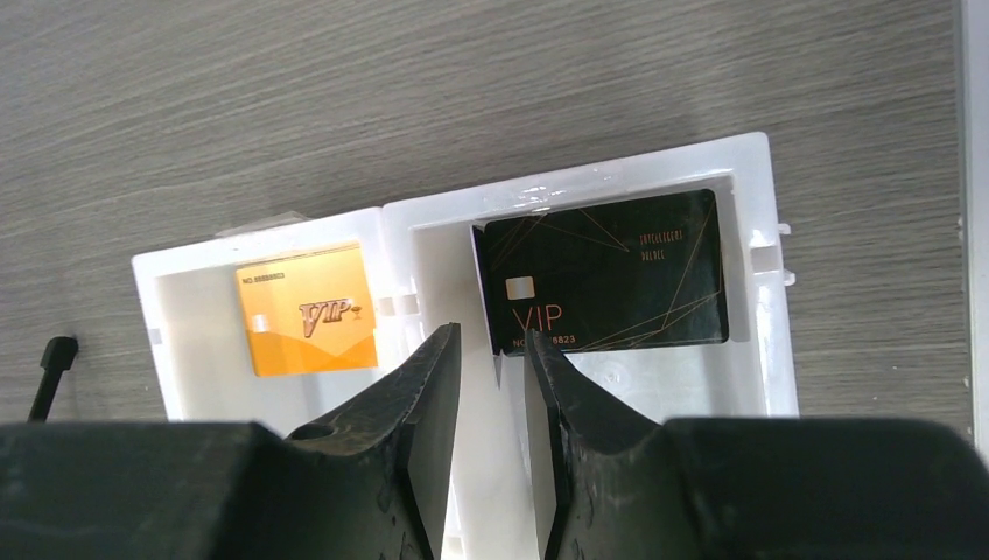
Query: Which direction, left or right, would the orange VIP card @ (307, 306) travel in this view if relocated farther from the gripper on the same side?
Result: Left.
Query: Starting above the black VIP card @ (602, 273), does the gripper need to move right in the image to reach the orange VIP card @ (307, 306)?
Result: No.
